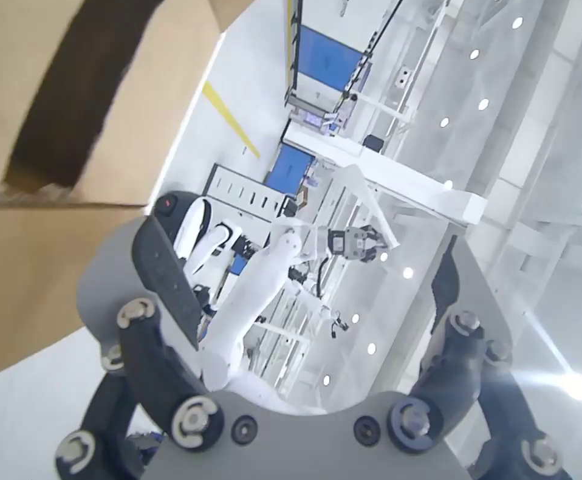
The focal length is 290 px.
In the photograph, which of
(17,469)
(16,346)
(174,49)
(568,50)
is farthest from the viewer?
(568,50)

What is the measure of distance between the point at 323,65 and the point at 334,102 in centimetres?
117.5

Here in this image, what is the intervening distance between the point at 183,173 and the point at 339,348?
8441mm

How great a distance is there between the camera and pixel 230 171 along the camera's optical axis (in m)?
3.348

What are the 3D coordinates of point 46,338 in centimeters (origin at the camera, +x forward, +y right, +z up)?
(24.8, -20.6, -8.3)

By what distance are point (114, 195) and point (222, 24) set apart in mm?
233

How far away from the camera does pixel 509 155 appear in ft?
20.885

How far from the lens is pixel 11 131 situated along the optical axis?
17.5 centimetres

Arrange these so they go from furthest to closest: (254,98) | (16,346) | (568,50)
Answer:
(568,50), (254,98), (16,346)

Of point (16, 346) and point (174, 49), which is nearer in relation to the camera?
point (16, 346)

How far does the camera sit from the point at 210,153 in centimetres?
300.5

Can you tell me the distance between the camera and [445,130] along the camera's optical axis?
7531mm

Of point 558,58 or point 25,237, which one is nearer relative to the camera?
point 25,237

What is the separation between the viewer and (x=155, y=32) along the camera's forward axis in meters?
0.241

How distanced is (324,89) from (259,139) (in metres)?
1.503

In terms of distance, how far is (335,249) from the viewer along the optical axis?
0.638 metres

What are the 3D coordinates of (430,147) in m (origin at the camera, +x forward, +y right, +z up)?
(7.645, 3.824, 2.538)

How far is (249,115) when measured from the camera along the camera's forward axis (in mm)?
3738

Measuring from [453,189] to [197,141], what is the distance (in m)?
6.835

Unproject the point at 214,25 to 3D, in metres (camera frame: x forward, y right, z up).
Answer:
(0.316, -0.088, 0.244)

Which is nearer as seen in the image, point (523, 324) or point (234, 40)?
point (234, 40)

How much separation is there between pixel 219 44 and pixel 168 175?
213.8 centimetres

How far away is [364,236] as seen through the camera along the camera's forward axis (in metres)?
0.635
